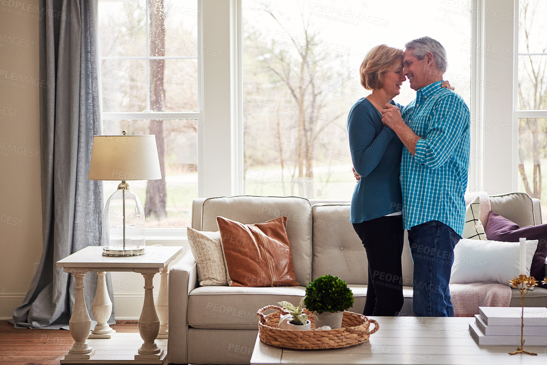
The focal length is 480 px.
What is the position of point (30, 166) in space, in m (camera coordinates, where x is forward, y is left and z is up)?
(3.52, 1.78, 0.12)

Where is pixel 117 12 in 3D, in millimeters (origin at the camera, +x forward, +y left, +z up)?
(3596, 1171, 1275)

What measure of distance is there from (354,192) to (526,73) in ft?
7.24

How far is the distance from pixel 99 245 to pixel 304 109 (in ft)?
5.83

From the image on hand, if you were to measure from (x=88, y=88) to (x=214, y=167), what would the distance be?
3.40 feet

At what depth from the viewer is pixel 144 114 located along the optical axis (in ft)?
11.8

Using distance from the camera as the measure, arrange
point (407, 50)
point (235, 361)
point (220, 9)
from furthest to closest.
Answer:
1. point (220, 9)
2. point (235, 361)
3. point (407, 50)

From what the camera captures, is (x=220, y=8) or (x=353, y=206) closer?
(x=353, y=206)

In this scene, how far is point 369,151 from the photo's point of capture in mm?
1933

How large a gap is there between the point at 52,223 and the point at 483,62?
10.7ft

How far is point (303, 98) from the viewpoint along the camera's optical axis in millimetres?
3591

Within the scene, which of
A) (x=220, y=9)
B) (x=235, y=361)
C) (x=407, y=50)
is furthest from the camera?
(x=220, y=9)

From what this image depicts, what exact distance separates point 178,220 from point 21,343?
4.27 feet

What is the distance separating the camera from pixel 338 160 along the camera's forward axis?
360cm

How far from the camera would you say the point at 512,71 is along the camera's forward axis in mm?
3353

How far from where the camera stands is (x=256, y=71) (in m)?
3.62

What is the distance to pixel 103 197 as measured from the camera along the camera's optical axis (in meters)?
3.41

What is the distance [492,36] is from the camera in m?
3.36

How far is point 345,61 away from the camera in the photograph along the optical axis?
140 inches

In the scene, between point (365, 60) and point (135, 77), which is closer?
point (365, 60)

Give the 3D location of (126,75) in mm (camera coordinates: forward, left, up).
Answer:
(3611, 1111, 802)

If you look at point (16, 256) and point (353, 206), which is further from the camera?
point (16, 256)

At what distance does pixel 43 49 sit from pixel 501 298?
130 inches
